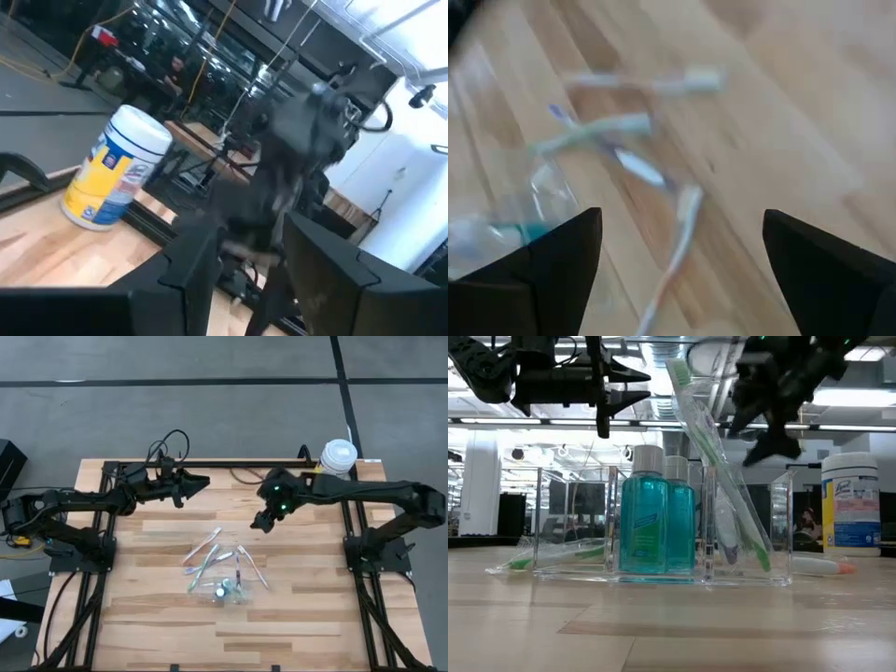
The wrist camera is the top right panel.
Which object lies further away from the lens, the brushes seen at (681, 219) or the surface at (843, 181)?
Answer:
brushes seen at (681, 219)
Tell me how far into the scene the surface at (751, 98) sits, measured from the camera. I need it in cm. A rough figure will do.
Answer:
25
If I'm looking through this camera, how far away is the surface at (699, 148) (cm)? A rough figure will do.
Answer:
27
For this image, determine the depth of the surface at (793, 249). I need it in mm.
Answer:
87
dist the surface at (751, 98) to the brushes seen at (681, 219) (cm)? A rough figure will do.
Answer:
12
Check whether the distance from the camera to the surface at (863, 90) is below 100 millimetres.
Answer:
No
